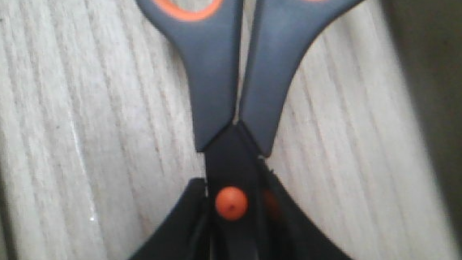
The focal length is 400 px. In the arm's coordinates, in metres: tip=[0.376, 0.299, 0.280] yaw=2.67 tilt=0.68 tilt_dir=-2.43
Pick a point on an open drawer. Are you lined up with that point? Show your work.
Open drawer: at (69, 116)
Where the gripper would land if it went straight down: (238, 207)
Gap right in the image ≈ -0.052 m
Gap up in the image ≈ 0.034 m
Image right, in the arm's axes = (cos(yaw), sin(yaw)) = (cos(2.67), sin(2.67)) = (-0.891, 0.454)
Image up, in the arm's axes = (-sin(yaw), cos(yaw)) = (-0.454, -0.891)
Move = gap right * image right + gap up * image up = -0.052 * (-0.891, 0.454) + 0.034 * (-0.454, -0.891) = (0.031, -0.054) m
New position = tip + move = (0.376, 0.299) + (0.031, -0.054) = (0.407, 0.245) m
Length of the move = sqrt(0.031^2 + (-0.054)^2) = 0.062 m
Lined up (within 0.02 m)? 0.062 >= 0.02, so no
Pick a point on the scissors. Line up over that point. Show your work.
Scissors: at (238, 58)
Where the gripper would land if it went straight down: (238, 207)
Gap right in the image ≈ -0.003 m
Gap up in the image ≈ 0.040 m
Image right, in the arm's axes = (cos(yaw), sin(yaw)) = (cos(2.67), sin(2.67)) = (-0.891, 0.454)
Image up, in the arm's axes = (-sin(yaw), cos(yaw)) = (-0.454, -0.891)
Move = gap right * image right + gap up * image up = -0.003 * (-0.891, 0.454) + 0.040 * (-0.454, -0.891) = (-0.015, -0.037) m
New position = tip + move = (0.376, 0.299) + (-0.015, -0.037) = (0.361, 0.262) m
Length of the move = sqrt((-0.015)^2 + (-0.037)^2) = 0.040 m
Lined up before moving (within 0.02 m)? 0.040 >= 0.02, so no
